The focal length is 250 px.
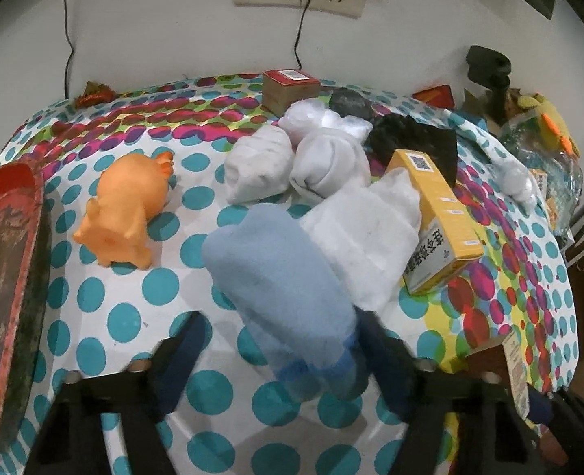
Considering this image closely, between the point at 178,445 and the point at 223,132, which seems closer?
the point at 178,445

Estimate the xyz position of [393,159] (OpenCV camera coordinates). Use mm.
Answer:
(70, -54, 157)

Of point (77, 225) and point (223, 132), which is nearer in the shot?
point (77, 225)

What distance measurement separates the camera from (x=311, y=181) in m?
0.147

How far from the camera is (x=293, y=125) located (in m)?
0.193

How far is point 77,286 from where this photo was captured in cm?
12.1

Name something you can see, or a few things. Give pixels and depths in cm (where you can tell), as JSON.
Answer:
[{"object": "blue sock", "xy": [279, 266], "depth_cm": 9.2}, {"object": "red tray", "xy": [3, 266]}, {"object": "white sock", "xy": [369, 233], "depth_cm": 11.7}]

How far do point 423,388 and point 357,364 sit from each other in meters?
0.031

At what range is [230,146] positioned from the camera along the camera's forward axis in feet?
0.689

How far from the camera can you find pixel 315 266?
103mm

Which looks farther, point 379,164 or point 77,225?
point 379,164

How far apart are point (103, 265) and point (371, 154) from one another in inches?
9.71

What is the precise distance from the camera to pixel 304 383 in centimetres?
10.0

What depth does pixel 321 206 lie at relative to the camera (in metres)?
0.134

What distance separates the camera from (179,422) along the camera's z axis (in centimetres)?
9.3

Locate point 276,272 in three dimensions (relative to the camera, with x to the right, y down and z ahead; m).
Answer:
(-0.006, 0.013, 0.091)

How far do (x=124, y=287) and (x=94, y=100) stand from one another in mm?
335

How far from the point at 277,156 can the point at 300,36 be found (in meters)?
0.251
